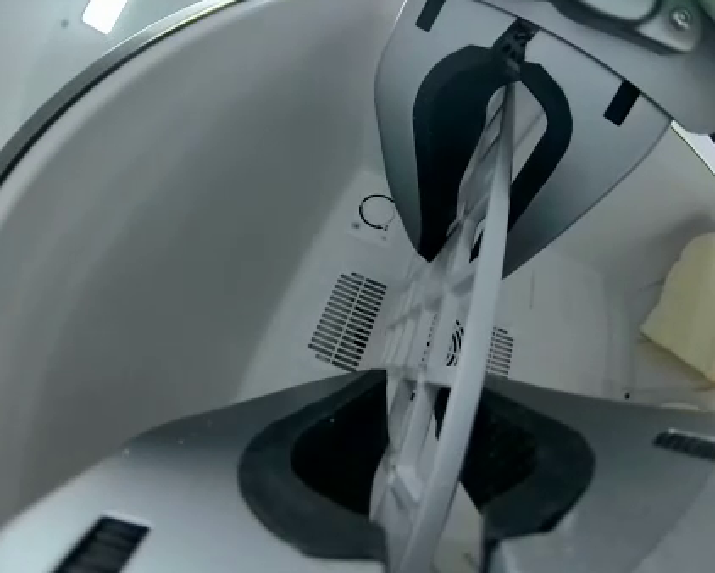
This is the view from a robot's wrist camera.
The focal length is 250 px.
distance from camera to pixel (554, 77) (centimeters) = 4.6
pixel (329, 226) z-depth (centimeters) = 26.2
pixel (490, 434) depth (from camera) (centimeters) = 6.5
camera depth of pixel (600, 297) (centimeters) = 26.0
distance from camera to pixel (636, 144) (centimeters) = 4.0
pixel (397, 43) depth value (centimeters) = 6.7
